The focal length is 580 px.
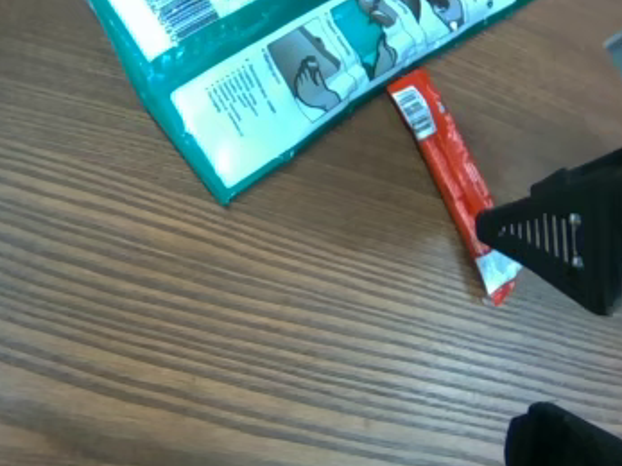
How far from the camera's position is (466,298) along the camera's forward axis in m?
0.39

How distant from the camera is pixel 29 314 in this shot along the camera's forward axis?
0.28 metres

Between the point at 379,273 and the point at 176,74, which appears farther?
the point at 379,273

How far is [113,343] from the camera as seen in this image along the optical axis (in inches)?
11.80

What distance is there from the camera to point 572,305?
1.366 ft

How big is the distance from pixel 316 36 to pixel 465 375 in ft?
0.75

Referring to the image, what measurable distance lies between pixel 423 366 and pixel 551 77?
21.7 centimetres

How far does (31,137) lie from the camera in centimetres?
28.8

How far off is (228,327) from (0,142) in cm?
15.6

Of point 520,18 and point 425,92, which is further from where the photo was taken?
point 520,18

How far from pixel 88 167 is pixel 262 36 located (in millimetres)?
120

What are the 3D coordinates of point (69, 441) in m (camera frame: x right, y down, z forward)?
(-0.126, 0.109, 0.289)

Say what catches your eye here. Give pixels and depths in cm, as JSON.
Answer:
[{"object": "pouch", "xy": [312, 20], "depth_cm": 33.5}, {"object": "packet", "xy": [447, 181], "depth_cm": 37.3}]

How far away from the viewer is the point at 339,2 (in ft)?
1.12

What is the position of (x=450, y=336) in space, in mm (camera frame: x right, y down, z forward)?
(87, 65, 379)

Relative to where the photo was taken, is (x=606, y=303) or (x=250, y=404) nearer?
(x=606, y=303)

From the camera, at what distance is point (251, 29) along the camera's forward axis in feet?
1.05

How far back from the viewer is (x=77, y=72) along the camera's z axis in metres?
0.30
